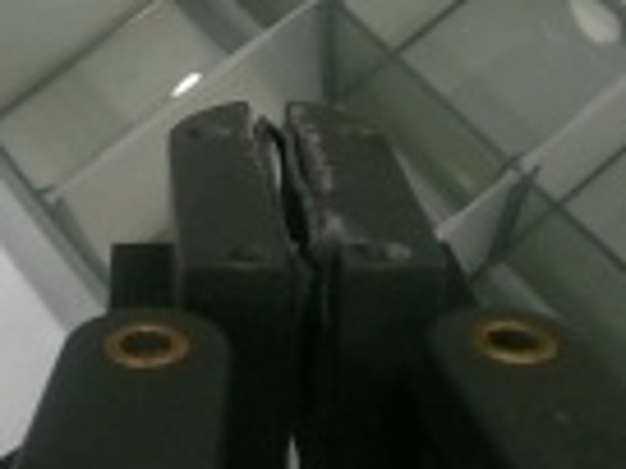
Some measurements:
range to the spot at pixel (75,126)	21.9 cm
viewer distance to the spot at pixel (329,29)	18.8 cm
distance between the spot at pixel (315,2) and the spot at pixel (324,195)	9.7 cm
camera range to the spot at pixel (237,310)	8.1 cm
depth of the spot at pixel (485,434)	6.8 cm
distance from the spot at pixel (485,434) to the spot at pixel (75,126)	16.9 cm
